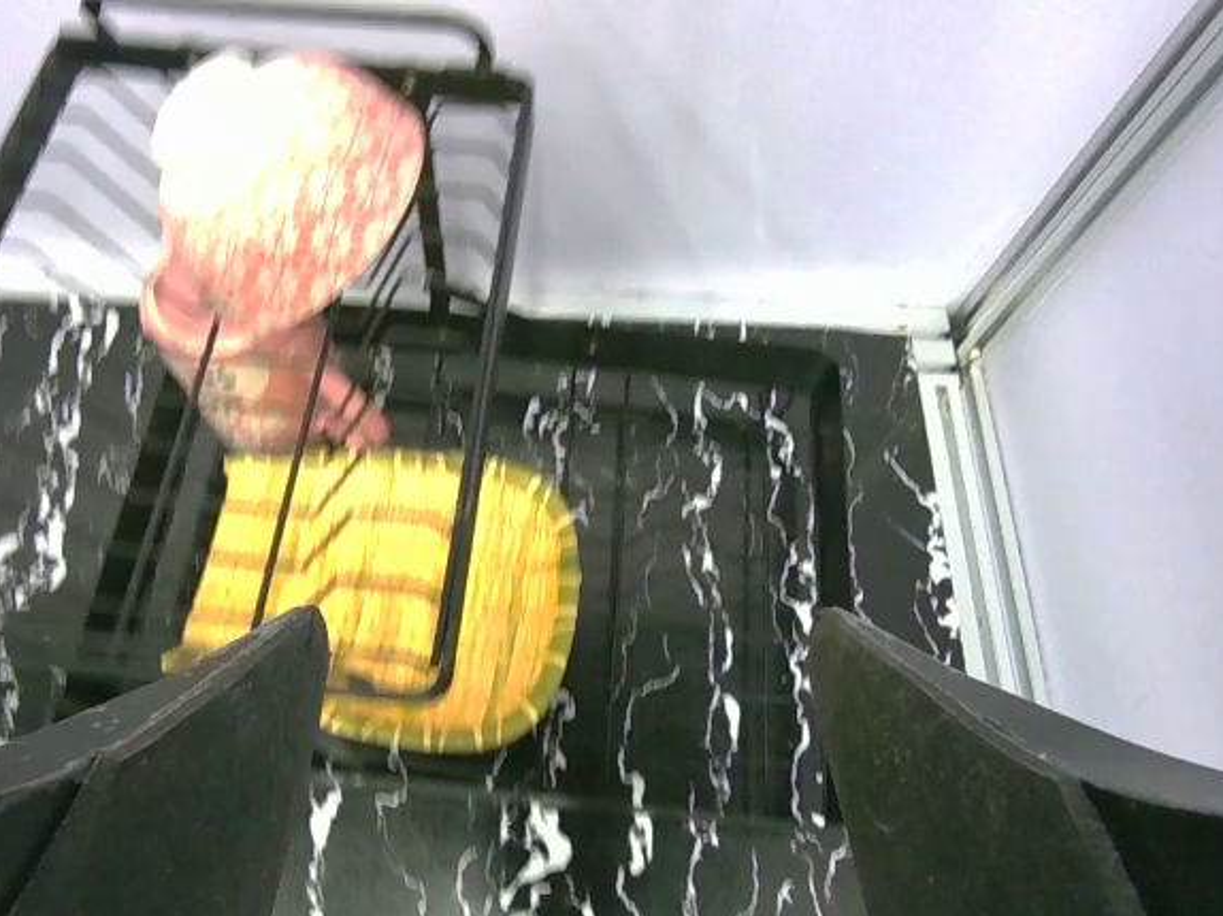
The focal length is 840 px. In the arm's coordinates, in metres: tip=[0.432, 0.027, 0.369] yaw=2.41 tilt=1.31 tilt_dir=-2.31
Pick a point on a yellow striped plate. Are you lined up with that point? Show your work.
Yellow striped plate: pixel (397, 576)
Spot straight below the gripper: (551, 820)
Error right in the image ≈ -0.092 m
Error up in the image ≈ 0.132 m
Image right, in the arm's axes = (cos(yaw), sin(yaw)) = (cos(2.41), sin(2.41)) = (-0.744, 0.668)
Image up, in the arm's axes = (-sin(yaw), cos(yaw)) = (-0.668, -0.744)
Move = error right × image right + error up × image up = -0.092 × (-0.744, 0.668) + 0.132 × (-0.668, -0.744) = (-0.020, -0.160) m
Goal = tip + move = (0.432, 0.027) + (-0.020, -0.160) = (0.412, -0.133) m
Length of the move = √((-0.020)² + (-0.160)²) = 0.161 m
Lined up (within 0.02 m)? 0.161 ≥ 0.02, so no
